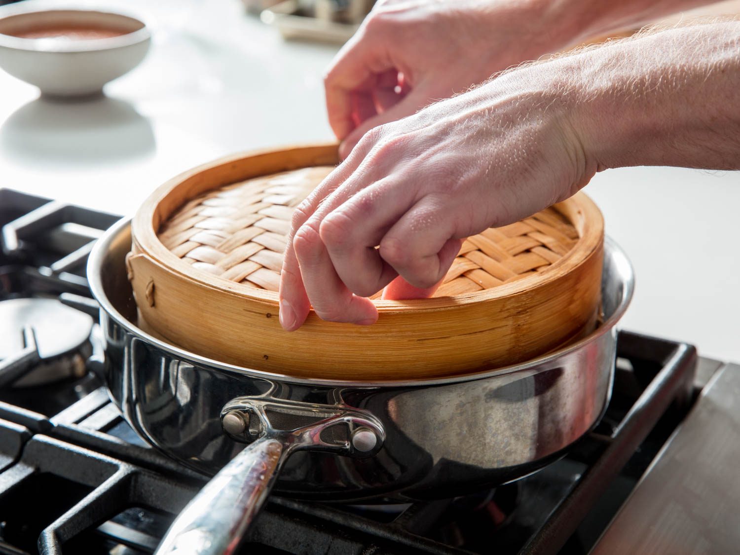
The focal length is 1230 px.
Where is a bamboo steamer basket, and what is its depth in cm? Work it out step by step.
Location: (408, 340)
Edges: (127, 259), (596, 307)
Span in pixels = √((596 − 127)² + (307 − 259)²) = 471 px
Physical span ≈ 25.2 cm
Distance = focal length × physical span / span in pixels = 1230 × 25.2 / 471 = 65.8 cm
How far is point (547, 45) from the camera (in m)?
0.90
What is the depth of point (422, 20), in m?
0.88
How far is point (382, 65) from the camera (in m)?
0.89
